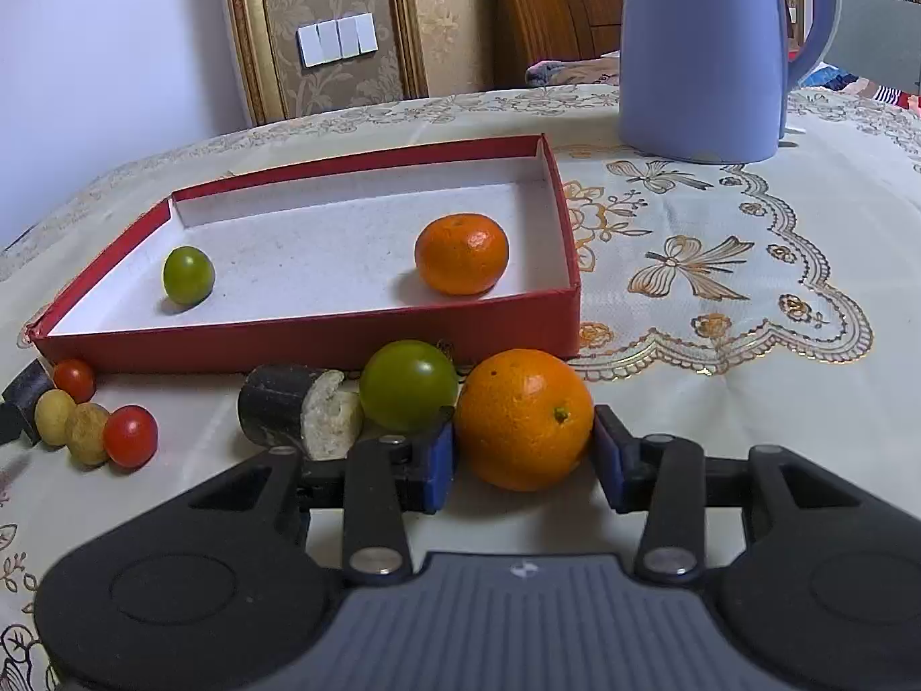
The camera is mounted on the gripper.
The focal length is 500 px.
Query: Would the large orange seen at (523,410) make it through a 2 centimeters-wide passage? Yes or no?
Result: No.
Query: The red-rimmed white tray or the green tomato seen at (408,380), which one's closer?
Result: green tomato
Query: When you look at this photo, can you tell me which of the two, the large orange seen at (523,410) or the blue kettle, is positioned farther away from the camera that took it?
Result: blue kettle
